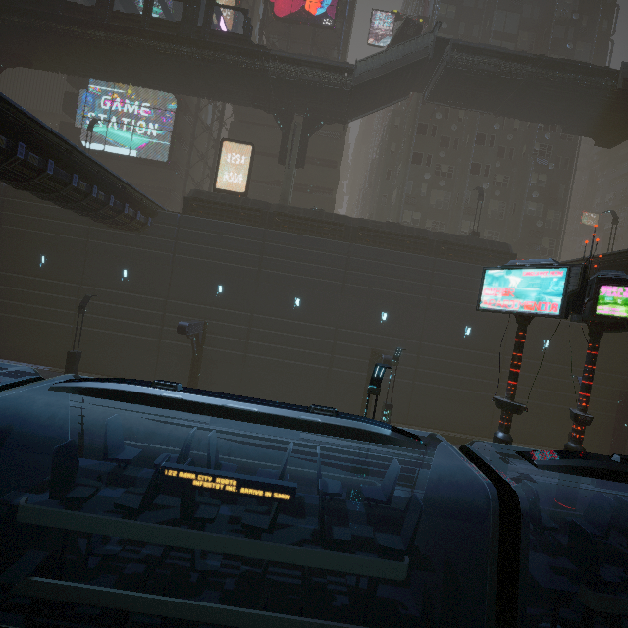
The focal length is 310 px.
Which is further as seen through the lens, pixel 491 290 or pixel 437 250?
pixel 437 250

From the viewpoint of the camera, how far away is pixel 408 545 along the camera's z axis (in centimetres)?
474

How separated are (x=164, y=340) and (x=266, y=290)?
25.9 ft

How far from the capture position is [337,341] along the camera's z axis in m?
22.0

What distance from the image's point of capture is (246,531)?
502 cm

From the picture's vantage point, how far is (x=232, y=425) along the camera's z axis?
21.6 feet

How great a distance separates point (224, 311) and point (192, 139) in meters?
21.9

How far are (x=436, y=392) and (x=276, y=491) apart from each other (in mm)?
20122

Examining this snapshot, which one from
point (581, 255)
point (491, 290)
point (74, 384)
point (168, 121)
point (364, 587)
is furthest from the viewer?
point (581, 255)

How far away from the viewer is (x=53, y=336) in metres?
21.9

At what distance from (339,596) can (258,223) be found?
67.2 feet

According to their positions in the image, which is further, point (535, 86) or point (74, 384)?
point (535, 86)

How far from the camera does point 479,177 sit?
31.8 m

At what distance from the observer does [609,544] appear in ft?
20.8

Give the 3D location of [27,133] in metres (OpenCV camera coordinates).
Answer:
(-10.60, -6.67, 11.63)

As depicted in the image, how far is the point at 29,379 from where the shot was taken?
602cm

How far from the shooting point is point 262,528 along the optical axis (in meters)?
4.71

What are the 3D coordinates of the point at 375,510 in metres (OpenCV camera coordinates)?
(1.20, 3.85, 6.14)

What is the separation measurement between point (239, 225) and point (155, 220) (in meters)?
5.80

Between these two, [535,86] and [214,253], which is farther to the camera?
[535,86]

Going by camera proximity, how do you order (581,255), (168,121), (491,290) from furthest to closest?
(581,255) → (168,121) → (491,290)

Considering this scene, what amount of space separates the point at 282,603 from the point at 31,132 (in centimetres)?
1685

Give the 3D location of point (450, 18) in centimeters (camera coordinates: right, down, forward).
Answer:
(1374, -2969, 3152)
